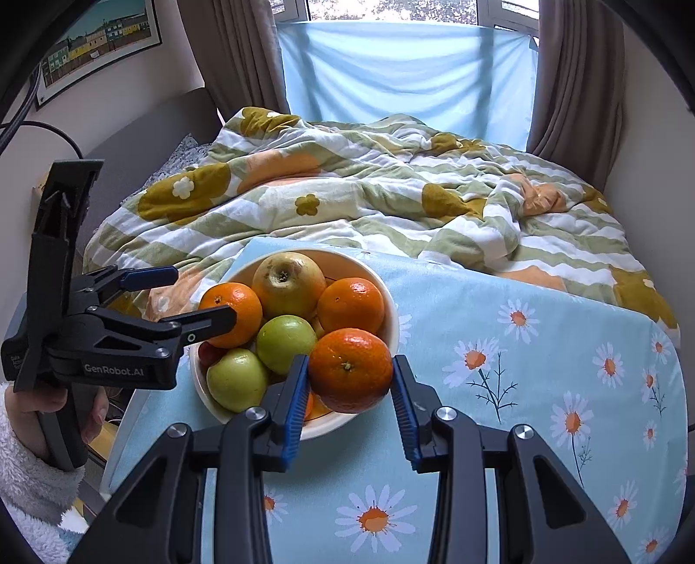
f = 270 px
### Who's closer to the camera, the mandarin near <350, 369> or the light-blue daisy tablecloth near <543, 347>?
The mandarin is closer.

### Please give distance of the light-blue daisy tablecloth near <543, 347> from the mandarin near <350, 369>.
It's about 23.5 centimeters.

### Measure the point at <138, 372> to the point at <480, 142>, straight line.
Roughly 119.6 centimeters in a straight line.

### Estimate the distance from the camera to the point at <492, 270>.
49.8 centimeters.

